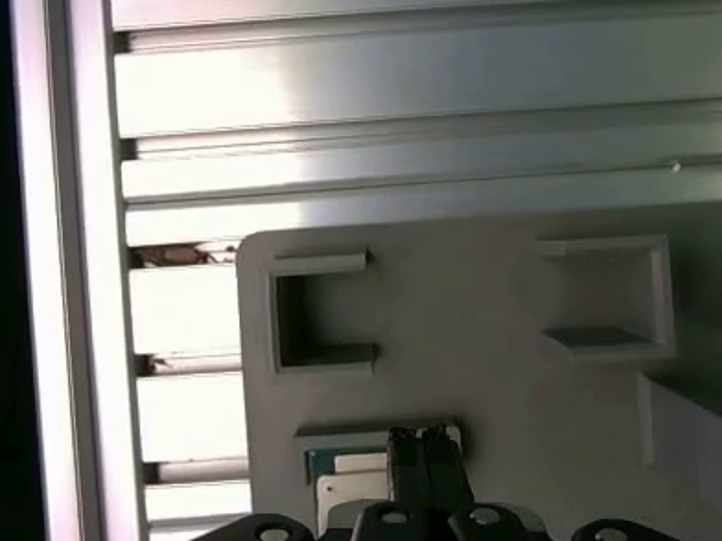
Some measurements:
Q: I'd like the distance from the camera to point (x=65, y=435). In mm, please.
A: 275 mm.
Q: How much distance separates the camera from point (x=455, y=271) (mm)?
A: 263 mm.
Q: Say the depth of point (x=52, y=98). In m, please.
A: 0.267 m.
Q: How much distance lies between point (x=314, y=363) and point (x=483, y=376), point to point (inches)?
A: 2.6 in.
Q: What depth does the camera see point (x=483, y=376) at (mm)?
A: 264 mm.
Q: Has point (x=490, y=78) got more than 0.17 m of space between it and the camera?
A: Yes.
